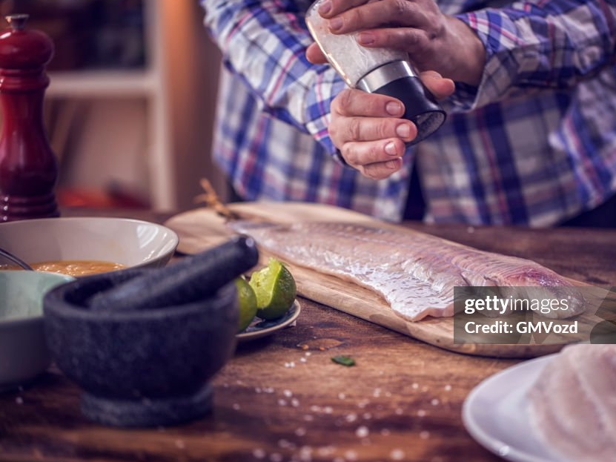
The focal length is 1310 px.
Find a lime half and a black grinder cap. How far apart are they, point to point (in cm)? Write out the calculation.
Lime half: at (273, 290), depth ≈ 116.1 cm
Black grinder cap: at (408, 95), depth ≈ 120.0 cm
Offset across the image ≈ 21.4 cm
Depth offset = 120.0 - 116.1 = 3.9 cm
Straight-line distance = √(offset across the image² + depth offset²) = √(21.4² + 3.9²) = 21.8 cm
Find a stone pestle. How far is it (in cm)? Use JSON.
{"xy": [182, 279], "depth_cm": 98.7}
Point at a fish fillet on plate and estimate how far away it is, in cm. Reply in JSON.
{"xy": [406, 264], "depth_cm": 132.0}
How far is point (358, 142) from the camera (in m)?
1.327
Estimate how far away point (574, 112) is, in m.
1.755
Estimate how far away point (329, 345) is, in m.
1.150
